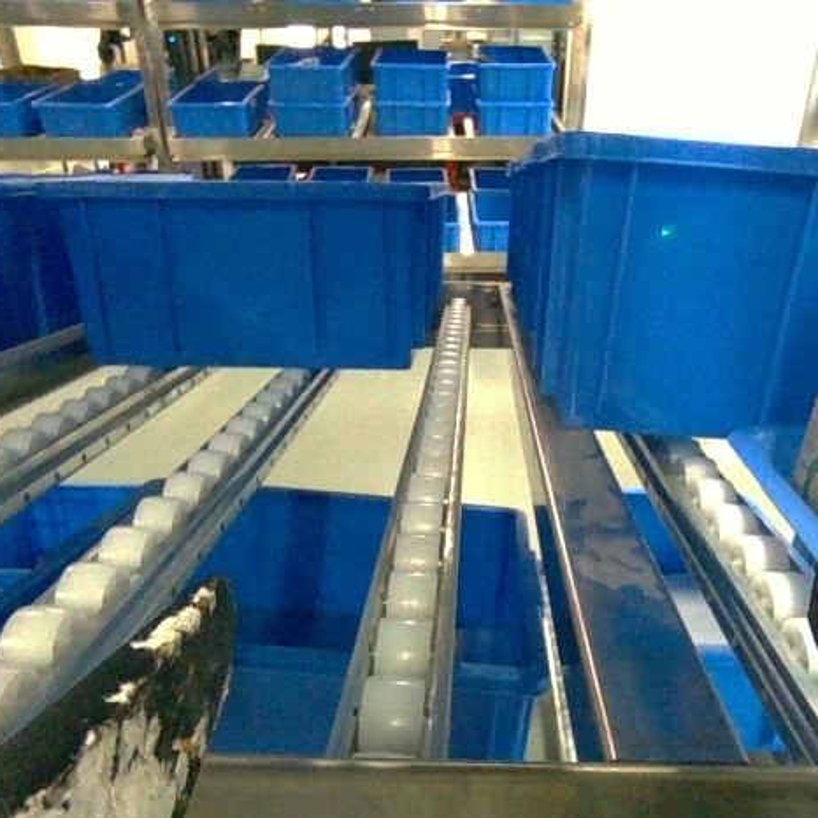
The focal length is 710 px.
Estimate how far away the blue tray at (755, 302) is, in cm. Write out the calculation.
Physical size ≈ 16.1 cm
Edge pixels: (746, 426), (767, 147)
Size in the image = √((767 - 746)² + (426 - 147)²) = 280 px
Distance = focal length × physical size / size in the image = 710 × 16.1 / 280 = 40.8 cm
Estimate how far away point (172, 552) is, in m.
0.380
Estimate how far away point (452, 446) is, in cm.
49.8
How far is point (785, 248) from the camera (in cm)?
39.5
